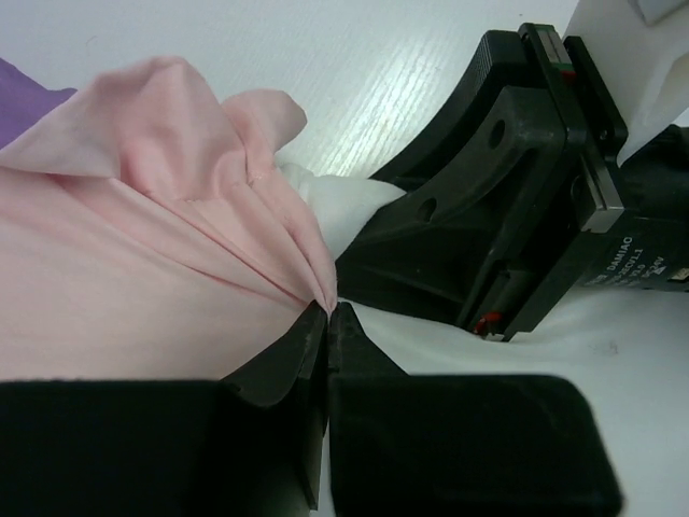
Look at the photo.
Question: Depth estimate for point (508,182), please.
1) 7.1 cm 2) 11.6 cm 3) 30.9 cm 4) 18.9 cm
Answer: 2

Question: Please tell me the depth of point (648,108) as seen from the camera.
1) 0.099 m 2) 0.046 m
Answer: 1

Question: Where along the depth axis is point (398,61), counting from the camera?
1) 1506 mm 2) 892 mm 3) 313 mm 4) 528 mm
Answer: 3

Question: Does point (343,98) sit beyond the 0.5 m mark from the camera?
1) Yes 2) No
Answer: 2

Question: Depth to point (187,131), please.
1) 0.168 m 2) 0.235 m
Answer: 1

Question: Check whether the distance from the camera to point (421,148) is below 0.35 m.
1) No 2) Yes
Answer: 2

